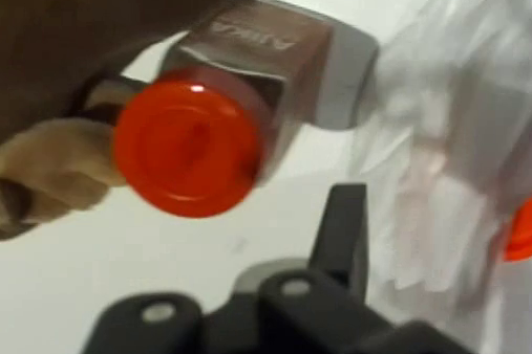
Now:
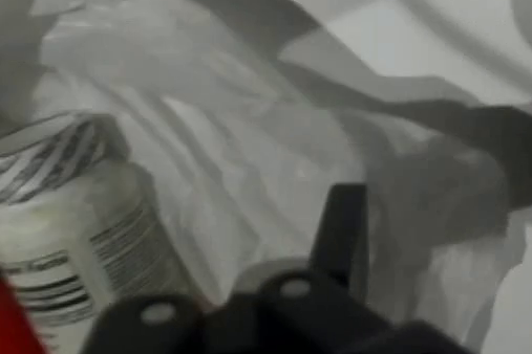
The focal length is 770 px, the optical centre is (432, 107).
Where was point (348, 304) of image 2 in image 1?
on the gripper
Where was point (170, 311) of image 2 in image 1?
on the gripper
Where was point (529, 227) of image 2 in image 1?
out of view
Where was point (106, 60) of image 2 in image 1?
out of view
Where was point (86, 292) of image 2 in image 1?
out of view
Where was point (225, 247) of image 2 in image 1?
out of view
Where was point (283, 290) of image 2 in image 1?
on the gripper
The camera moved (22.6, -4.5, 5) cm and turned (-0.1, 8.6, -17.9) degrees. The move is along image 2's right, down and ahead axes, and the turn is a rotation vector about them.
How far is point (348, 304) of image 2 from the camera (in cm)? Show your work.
In image 1: it moves with the camera, so can't triangulate
Depth ≈ 11.1 cm
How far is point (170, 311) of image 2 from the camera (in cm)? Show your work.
In image 1: it moves with the camera, so can't triangulate
Depth ≈ 10.7 cm
